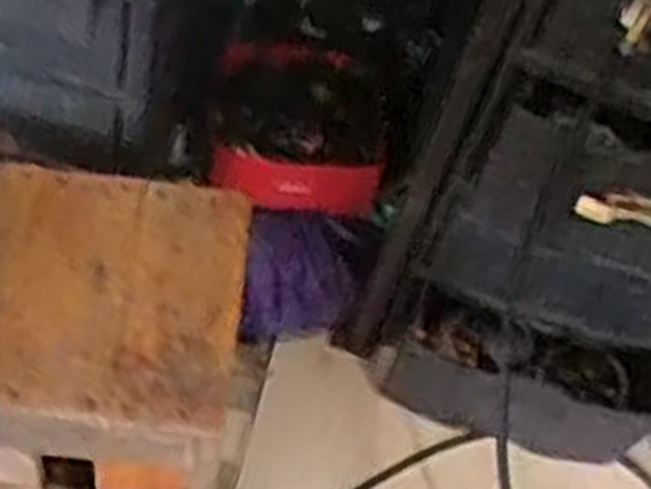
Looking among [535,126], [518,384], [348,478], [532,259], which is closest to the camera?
[535,126]

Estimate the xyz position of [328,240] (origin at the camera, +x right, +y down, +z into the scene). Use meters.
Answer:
(0.003, -0.005, 1.401)

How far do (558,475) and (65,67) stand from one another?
2.545 ft

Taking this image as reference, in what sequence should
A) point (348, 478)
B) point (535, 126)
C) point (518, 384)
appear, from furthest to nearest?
point (348, 478), point (518, 384), point (535, 126)

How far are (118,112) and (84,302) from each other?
202mm

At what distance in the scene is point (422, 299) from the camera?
4.784ft

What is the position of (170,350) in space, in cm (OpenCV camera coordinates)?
(-13.8, 9.5, 103.6)

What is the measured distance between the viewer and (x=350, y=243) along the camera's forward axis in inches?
55.35

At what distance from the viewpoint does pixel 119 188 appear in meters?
1.099

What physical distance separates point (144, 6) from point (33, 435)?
404mm

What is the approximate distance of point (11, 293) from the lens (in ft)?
3.346

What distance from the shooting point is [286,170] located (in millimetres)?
1356

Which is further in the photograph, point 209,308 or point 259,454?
point 259,454

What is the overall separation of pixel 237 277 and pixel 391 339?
0.421 metres

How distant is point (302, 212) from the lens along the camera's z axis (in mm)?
1372

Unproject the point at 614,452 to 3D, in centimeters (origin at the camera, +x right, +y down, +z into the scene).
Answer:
(34.4, 25.0, 144.2)

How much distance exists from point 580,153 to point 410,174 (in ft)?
1.202

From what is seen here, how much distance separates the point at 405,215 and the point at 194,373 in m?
0.443

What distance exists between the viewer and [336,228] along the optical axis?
1.393 meters

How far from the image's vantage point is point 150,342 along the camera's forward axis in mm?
1037

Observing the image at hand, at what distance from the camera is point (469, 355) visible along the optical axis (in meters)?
1.346

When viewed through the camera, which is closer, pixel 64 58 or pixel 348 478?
pixel 64 58

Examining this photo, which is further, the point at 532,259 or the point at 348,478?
the point at 348,478
